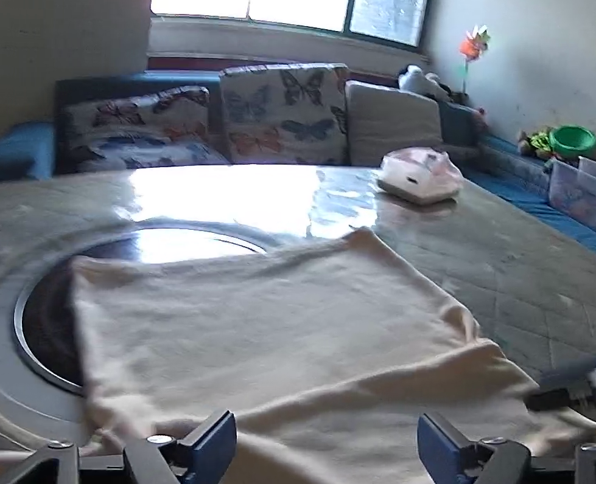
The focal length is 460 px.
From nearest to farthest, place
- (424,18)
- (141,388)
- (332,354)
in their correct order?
(141,388), (332,354), (424,18)

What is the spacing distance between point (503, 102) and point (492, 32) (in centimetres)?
52.0

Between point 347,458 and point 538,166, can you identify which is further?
point 538,166

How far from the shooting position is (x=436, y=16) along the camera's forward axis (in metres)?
3.03

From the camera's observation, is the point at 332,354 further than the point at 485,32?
No

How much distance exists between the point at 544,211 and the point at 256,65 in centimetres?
168.9

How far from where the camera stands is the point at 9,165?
1.08m

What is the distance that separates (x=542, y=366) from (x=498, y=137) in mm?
2662

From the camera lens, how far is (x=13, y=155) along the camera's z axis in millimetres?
1125

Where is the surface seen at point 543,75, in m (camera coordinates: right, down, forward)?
(1.418, -1.051, 2.286)

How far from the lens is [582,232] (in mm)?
1747

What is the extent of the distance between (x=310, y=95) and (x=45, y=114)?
1.19 m

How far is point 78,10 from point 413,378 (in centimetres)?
203.6

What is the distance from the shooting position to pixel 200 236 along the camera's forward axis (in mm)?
440

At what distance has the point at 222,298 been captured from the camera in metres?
0.34

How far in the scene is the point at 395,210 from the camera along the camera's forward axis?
1.934ft

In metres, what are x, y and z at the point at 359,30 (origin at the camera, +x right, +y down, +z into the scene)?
(0.409, -1.529, 2.976)

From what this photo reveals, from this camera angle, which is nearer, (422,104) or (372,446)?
(372,446)

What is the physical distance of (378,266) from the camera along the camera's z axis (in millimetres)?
406

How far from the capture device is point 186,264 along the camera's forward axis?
0.38 m

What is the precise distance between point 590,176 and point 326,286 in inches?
79.38

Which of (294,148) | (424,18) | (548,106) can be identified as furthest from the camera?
(424,18)

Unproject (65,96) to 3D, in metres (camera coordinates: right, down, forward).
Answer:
(-0.962, -0.631, 1.641)
